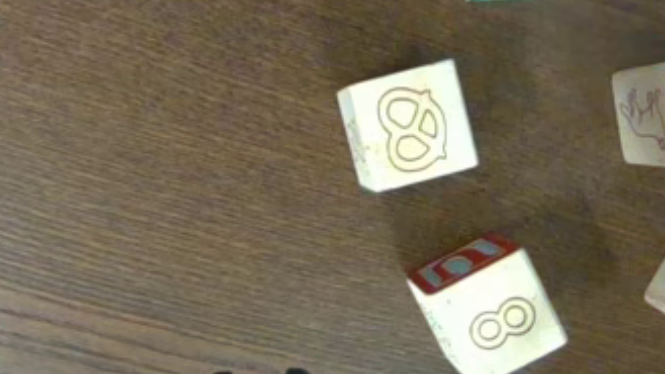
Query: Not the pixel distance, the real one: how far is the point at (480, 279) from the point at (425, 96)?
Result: ~5.3 centimetres
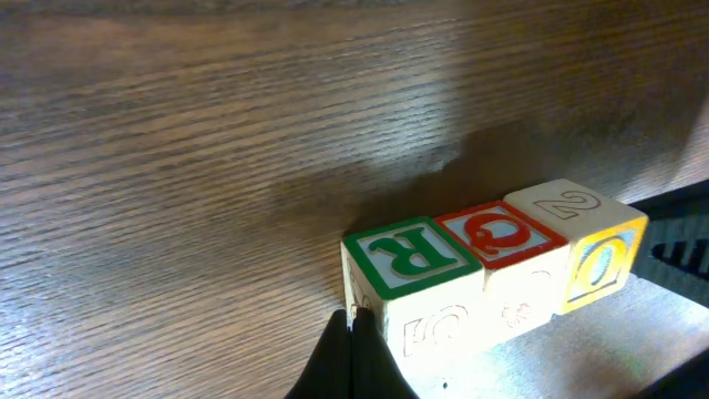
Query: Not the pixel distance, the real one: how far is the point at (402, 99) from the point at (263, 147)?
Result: ~4.0 centimetres
